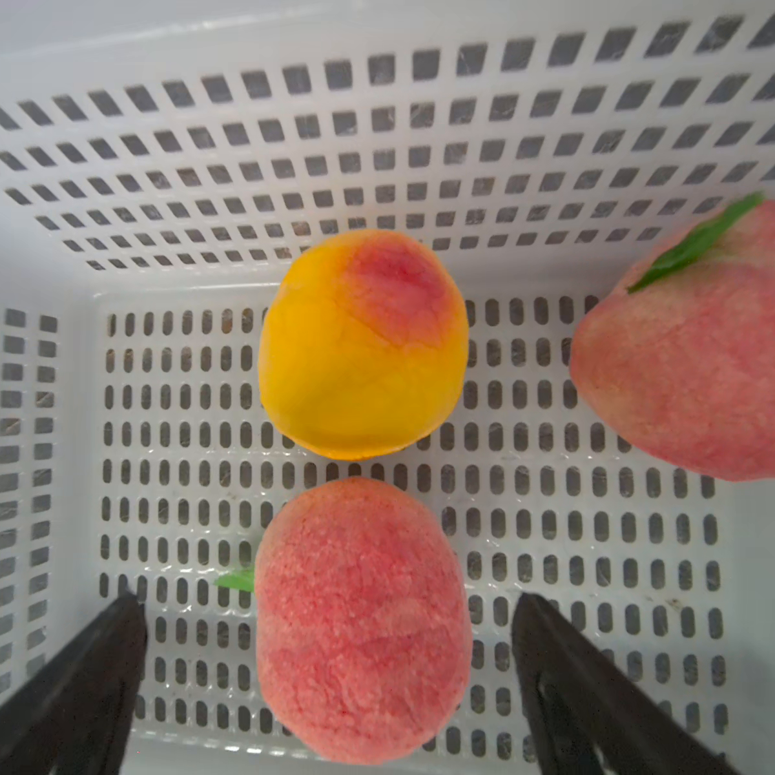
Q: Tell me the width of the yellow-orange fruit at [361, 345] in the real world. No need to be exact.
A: About 0.06 metres.
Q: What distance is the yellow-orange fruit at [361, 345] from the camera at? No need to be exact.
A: About 0.12 metres.
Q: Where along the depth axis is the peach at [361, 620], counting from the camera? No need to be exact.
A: About 0.12 metres.
